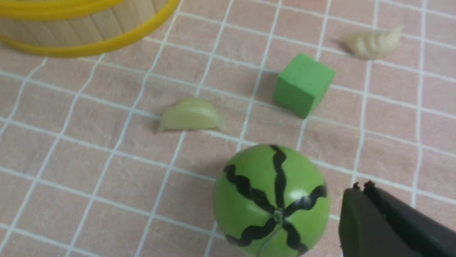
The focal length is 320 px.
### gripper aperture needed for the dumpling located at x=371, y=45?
~0.026 m

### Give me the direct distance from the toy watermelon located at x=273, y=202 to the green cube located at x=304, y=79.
~0.118 m

